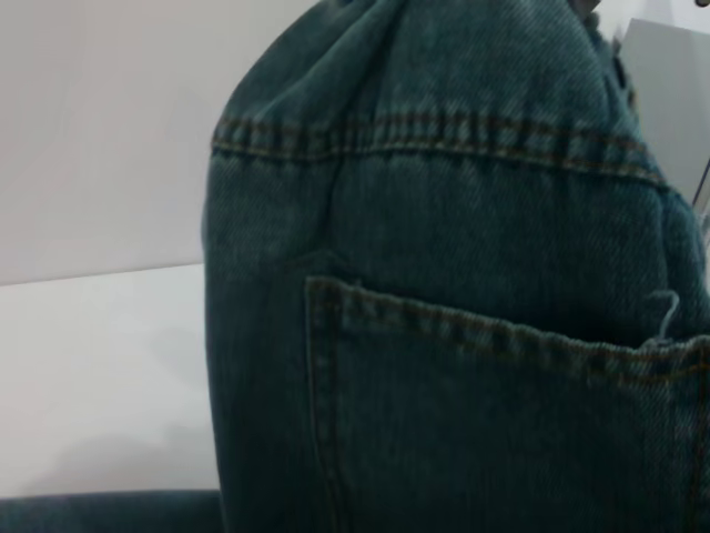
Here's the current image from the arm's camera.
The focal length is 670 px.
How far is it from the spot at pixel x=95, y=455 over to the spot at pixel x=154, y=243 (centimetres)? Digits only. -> 30.7
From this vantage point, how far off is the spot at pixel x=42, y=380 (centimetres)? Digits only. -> 36.1
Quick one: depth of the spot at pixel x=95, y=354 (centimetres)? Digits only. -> 40.6
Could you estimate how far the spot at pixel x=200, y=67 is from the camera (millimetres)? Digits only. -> 563
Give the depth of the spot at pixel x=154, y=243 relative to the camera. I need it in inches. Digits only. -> 23.2
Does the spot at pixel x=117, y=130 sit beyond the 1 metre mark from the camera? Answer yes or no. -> No
